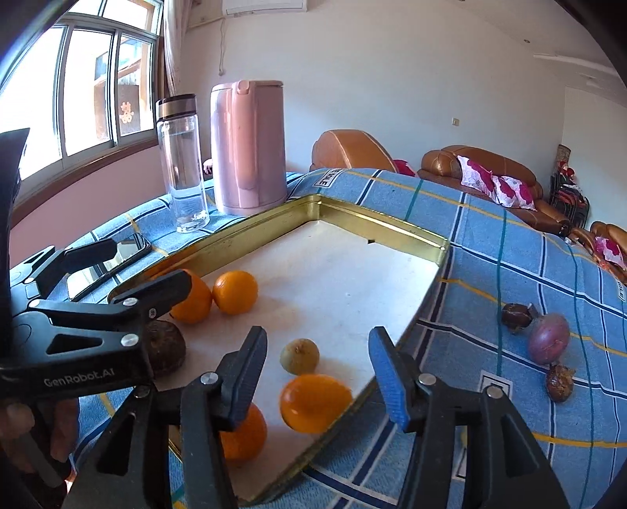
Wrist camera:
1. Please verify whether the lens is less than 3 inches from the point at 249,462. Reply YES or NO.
NO
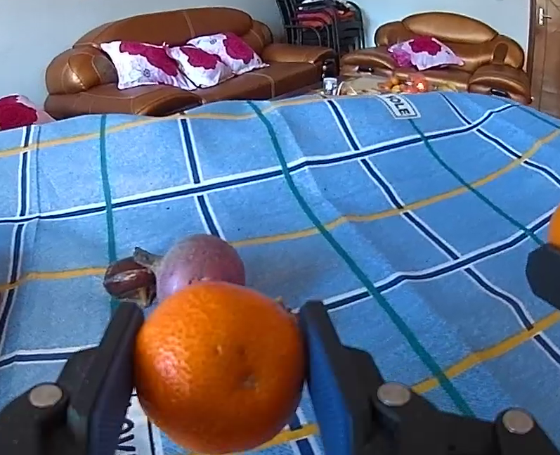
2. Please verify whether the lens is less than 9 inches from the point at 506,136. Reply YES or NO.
NO
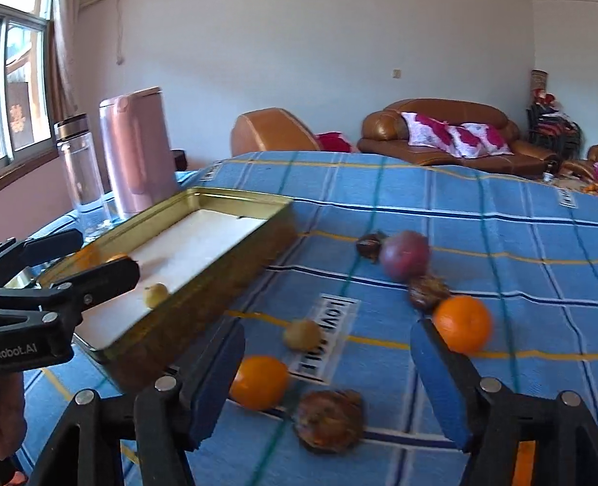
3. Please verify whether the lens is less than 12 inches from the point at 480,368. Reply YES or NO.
YES
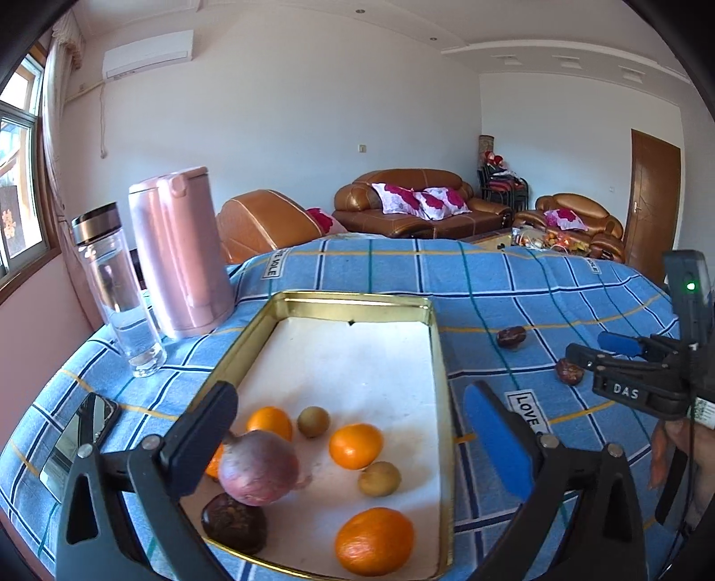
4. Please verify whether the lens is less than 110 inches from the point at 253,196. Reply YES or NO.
YES
